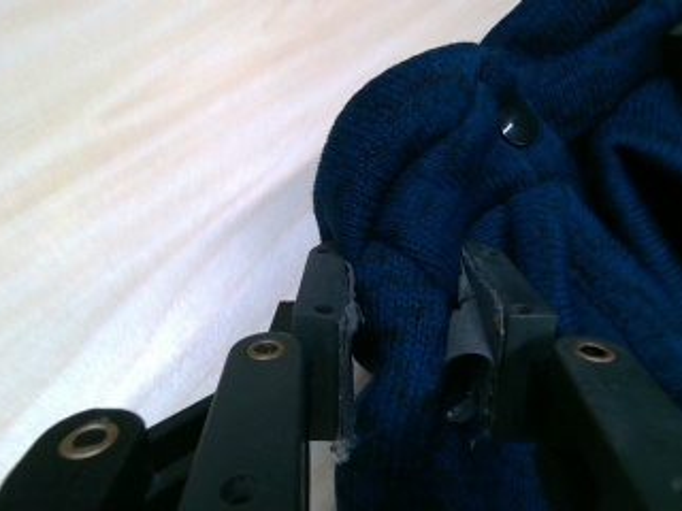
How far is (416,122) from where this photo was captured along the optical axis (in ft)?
0.286

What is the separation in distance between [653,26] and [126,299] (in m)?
0.152

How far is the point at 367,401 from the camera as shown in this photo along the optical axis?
8.2 centimetres

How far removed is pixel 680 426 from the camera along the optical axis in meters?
0.052

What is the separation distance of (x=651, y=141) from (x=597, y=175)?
1.3 centimetres

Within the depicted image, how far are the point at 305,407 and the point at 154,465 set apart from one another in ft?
0.076

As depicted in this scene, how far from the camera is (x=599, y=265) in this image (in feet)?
0.310

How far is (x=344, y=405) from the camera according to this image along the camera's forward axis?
0.080 meters

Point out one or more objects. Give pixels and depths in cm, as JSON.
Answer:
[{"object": "small dark button", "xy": [518, 128], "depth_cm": 9.9}]

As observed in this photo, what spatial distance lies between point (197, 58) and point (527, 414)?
173mm

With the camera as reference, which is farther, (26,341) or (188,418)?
(26,341)

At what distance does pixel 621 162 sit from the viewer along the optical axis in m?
0.104

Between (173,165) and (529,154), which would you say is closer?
(529,154)

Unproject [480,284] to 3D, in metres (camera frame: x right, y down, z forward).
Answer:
(0.026, 0.005, 0.083)

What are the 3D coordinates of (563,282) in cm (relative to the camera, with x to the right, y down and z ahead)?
(4.5, 0.5, 9.2)

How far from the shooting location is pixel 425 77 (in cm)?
8.8

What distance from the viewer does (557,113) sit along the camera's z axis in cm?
10.6
